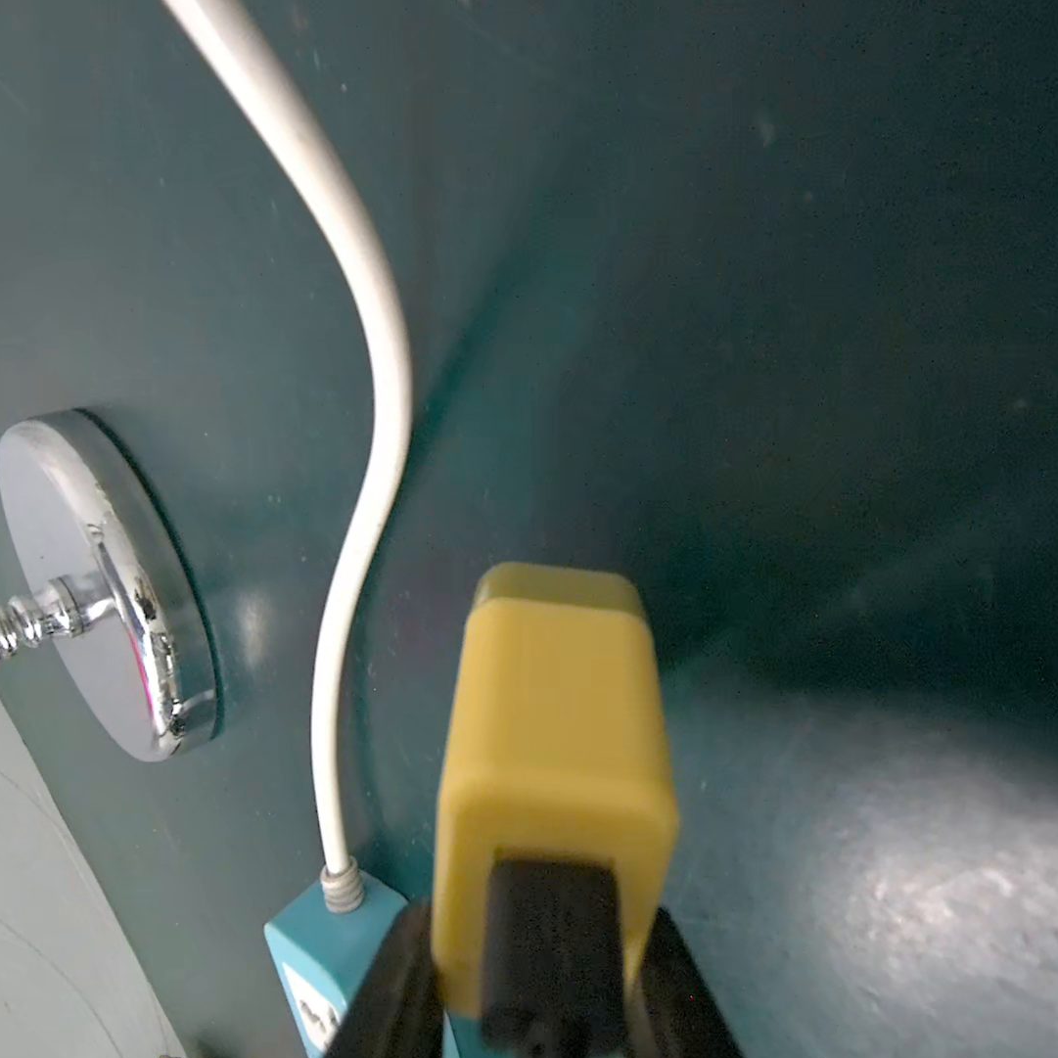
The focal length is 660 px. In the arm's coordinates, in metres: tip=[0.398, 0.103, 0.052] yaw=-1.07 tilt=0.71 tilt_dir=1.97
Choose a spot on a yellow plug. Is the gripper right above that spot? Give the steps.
Yellow plug: at (548, 731)
Spot straight below the gripper: (668, 786)
Error right in the image ≈ 0.007 m, ignoring height (the point only appears left of the landing spot because of the viewpoint)
Error up in the image ≈ 0.040 m
Image right, in the arm's axes = (cos(yaw), sin(yaw)) = (cos(-1.07), sin(-1.07)) = (0.480, -0.877)
Image up, in the arm's axes = (-sin(yaw), cos(yaw)) = (0.877, 0.480)
Move = error right × image right + error up × image up = 0.007 × (0.480, -0.877) + 0.040 × (0.877, 0.480) = (0.038, 0.013) m
Goal = tip + move = (0.398, 0.103) + (0.038, 0.013) = (0.436, 0.116) m
Length of the move = √(0.038² + 0.013²) = 0.040 m
Lined up (within 0.02 m)? 0.040 ≥ 0.02, so no
